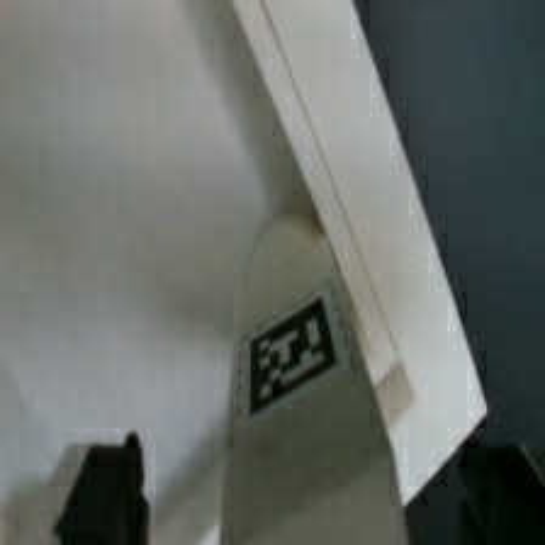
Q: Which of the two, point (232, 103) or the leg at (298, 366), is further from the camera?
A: Point (232, 103)
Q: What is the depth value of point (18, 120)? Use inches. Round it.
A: About 5 inches
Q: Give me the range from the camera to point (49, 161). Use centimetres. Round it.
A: About 14 centimetres
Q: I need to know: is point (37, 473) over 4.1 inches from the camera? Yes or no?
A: Yes
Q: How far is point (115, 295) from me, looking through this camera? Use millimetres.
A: About 152 millimetres
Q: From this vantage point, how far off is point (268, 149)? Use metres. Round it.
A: About 0.14 metres
